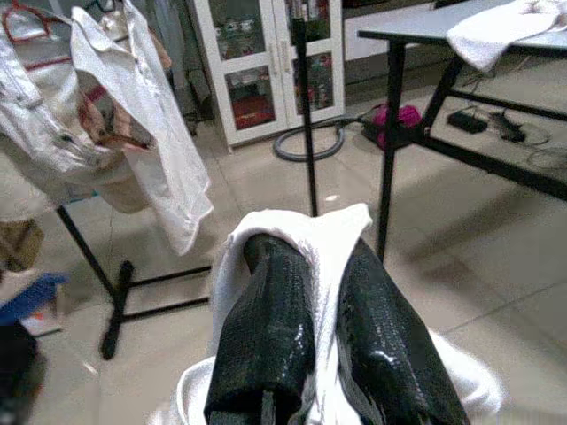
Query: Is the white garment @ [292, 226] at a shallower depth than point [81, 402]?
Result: Yes.
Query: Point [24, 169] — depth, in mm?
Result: 768 mm.
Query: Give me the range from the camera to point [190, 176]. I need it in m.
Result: 0.955 m.
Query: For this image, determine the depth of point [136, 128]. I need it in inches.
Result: 29.7 in.
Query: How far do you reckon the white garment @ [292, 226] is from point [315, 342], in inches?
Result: 1.3 in.
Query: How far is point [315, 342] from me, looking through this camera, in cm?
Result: 6.2 cm.
